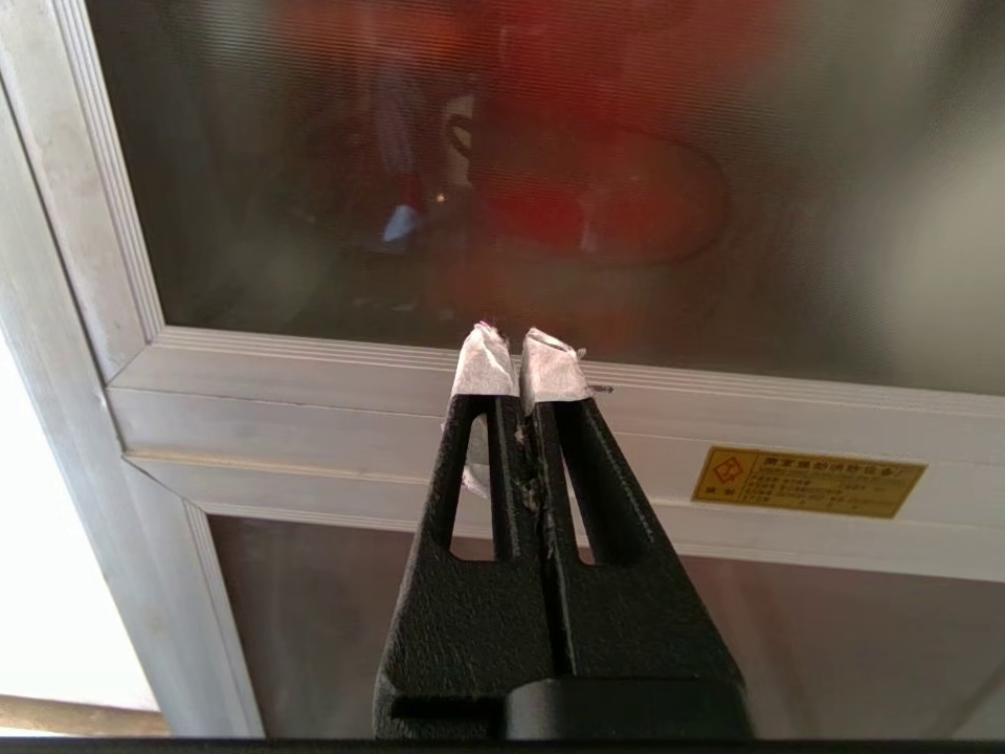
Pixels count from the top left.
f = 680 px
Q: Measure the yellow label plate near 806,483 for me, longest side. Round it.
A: Looks like 9 centimetres.
